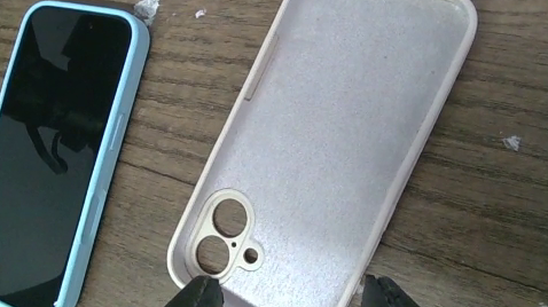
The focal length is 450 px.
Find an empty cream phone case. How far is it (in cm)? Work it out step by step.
Pixel: (333, 144)
Endpoints: (232, 109), (403, 189)
Apparent span = √((403 - 232)² + (189 - 109)²) = 189 px
Actual span ≈ 7.6 cm
Depth = focal length · actual span / apparent span = 450 · 7.6 / 189 = 18.1 cm
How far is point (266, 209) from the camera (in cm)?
18.6
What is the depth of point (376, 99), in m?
0.180
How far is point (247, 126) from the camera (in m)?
0.193
